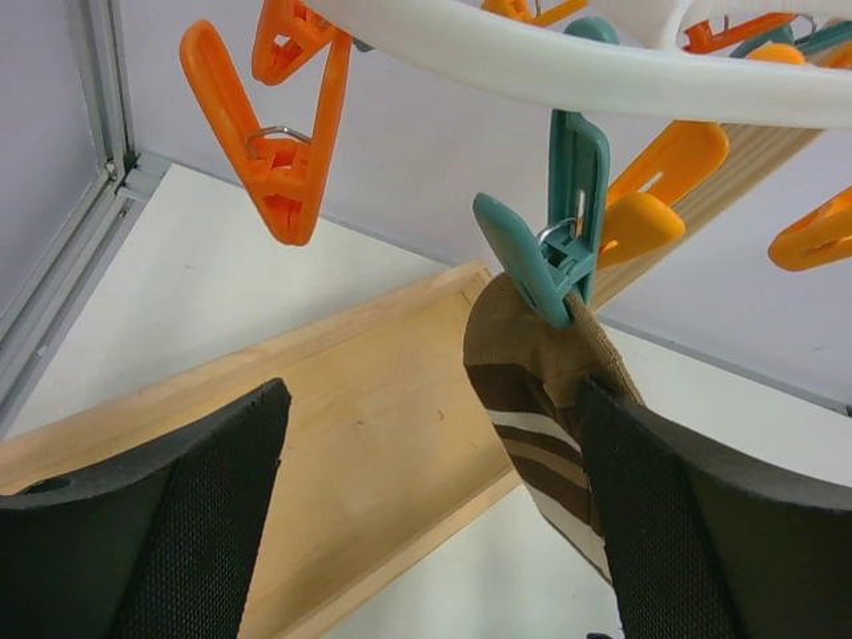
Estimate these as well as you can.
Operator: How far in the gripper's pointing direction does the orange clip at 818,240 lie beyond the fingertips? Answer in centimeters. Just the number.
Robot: 5.0
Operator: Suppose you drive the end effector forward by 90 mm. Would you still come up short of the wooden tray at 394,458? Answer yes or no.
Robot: Yes.
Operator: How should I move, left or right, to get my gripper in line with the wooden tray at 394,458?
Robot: left
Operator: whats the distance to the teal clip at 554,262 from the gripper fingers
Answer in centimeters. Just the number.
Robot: 5.0
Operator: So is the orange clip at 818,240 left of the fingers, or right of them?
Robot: right
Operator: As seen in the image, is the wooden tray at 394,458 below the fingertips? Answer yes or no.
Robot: Yes.
